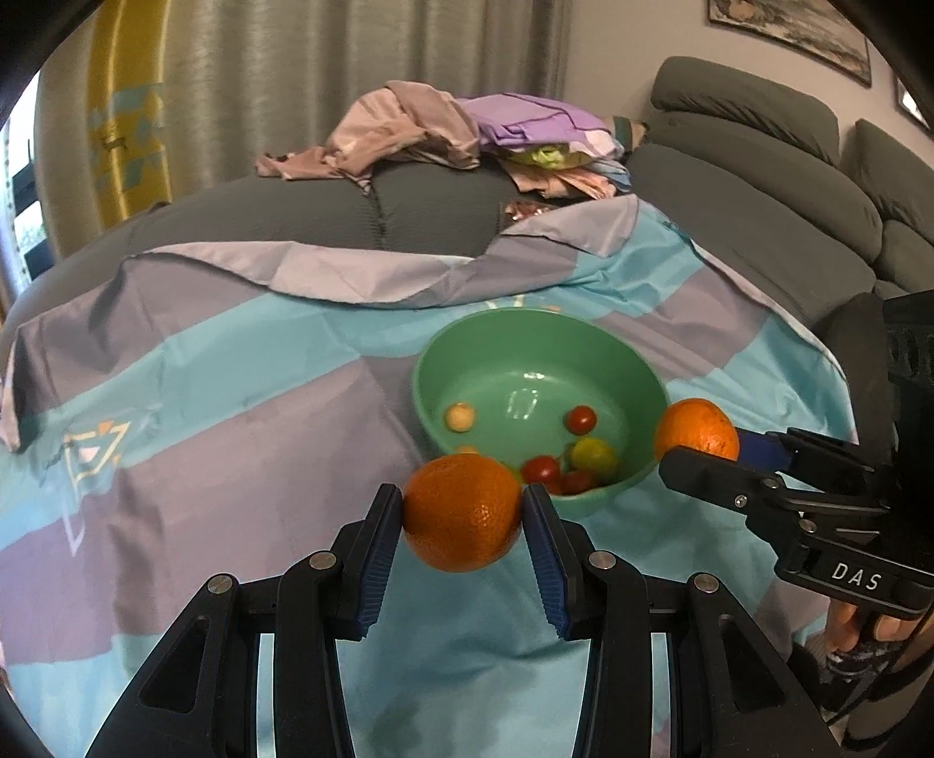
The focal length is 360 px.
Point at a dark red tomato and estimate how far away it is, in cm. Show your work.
Location: (543, 469)
Opposite edges: (520, 469), (560, 469)
Size in the image = 560 - 520 = 40 px
Actual size: about 3.1 cm
Depth = focal length * actual size / size in the image = 360 * 3.1 / 40 = 27.9 cm
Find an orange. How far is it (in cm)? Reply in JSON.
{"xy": [462, 511], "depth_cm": 10.8}
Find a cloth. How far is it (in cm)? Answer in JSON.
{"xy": [403, 119], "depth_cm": 43.9}
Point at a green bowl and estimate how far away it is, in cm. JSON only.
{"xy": [523, 367], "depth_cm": 36.0}
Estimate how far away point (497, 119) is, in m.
0.479
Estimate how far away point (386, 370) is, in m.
0.335
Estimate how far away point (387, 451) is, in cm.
27.2
